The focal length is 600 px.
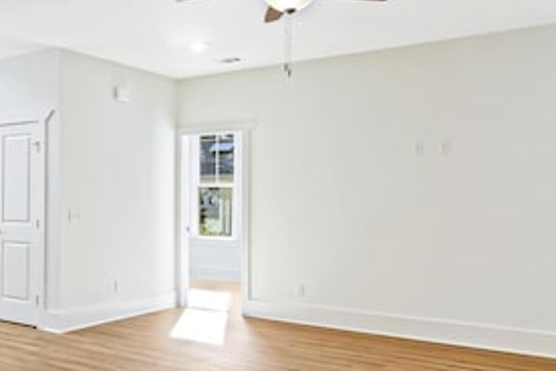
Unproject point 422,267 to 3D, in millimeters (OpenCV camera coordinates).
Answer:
(1325, 801, 6224)

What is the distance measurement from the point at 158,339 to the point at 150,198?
78.1 inches

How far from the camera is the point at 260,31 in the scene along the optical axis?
556 cm

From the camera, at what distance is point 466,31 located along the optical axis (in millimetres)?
5939

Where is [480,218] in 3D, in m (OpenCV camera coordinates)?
(1.77, 0.32, 6.03)

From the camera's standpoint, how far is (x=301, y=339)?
19.3 feet

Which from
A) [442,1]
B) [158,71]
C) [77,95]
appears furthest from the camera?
[158,71]

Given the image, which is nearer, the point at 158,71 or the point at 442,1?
the point at 442,1

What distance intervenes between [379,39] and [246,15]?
1552mm

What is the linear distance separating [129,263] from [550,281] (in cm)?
405

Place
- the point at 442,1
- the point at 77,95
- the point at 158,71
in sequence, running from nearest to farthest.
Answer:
the point at 442,1 < the point at 77,95 < the point at 158,71

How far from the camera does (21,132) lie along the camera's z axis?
5.94 metres

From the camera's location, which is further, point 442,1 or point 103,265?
point 103,265

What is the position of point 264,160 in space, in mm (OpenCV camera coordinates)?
(-191, -278, 6964)

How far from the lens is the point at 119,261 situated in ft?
21.3

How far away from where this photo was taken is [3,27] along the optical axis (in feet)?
16.2

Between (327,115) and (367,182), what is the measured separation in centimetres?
84

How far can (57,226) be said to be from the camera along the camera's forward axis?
18.6 ft

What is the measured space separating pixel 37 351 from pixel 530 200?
4.50 m

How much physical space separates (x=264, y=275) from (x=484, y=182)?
2.40 m

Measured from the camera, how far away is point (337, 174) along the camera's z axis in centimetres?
662

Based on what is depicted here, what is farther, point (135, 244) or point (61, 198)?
point (135, 244)

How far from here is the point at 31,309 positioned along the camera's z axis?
5793 millimetres
